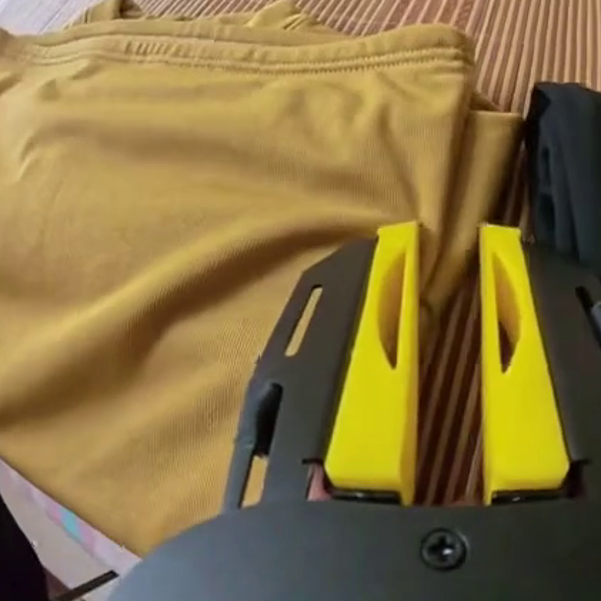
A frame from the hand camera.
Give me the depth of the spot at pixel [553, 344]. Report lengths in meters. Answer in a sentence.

Looking through the camera, the spot at pixel [553, 344] is about 0.071 meters away.

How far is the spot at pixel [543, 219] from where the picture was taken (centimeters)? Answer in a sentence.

The spot at pixel [543, 219] lies at roughly 15.8 centimeters from the camera.

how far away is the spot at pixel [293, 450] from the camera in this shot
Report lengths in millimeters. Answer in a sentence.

Looking through the camera, the spot at pixel [293, 450] is about 71 millimeters away.

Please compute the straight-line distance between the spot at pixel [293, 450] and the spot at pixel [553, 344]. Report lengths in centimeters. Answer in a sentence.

The distance of the spot at pixel [293, 450] from the spot at pixel [553, 344] is about 5.6 centimeters.

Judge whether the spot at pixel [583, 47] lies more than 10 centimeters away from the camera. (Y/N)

Y

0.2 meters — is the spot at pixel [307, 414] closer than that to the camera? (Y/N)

Y

